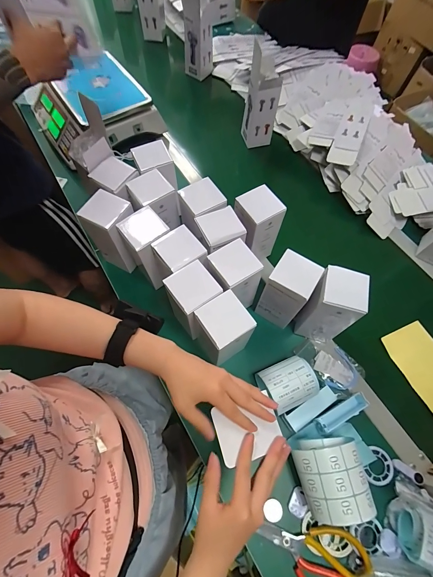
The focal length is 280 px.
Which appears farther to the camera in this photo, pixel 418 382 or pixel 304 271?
pixel 418 382

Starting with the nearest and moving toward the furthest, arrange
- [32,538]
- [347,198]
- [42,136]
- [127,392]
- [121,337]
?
[32,538], [121,337], [127,392], [347,198], [42,136]

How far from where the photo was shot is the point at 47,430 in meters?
0.208

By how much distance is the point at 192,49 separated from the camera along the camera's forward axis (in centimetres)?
88.7

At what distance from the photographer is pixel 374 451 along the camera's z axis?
0.497 m

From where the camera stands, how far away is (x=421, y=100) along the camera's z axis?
1.652 metres

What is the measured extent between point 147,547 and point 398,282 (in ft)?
2.468

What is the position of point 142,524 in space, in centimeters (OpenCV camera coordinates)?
(-8.5, 27.1, 32.2)

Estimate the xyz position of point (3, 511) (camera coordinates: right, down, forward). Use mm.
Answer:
(-125, 131, 164)

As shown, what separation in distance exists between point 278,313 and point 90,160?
0.471m

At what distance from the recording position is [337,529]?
43.3cm

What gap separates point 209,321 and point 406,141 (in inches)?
31.73

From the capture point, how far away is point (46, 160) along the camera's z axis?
2.608 ft

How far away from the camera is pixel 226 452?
0.330 meters

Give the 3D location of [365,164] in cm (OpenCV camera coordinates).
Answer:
(38.4, -32.1, 72.2)

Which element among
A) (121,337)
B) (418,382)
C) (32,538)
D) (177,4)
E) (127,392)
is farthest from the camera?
(177,4)

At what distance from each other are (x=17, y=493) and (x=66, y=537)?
4.8 centimetres

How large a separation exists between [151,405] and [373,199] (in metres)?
0.694

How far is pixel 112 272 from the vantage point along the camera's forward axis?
0.668 meters

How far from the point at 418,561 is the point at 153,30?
157.2 cm

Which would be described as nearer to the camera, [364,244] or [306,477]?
[306,477]

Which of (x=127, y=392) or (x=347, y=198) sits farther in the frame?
(x=347, y=198)

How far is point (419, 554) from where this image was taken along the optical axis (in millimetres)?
396
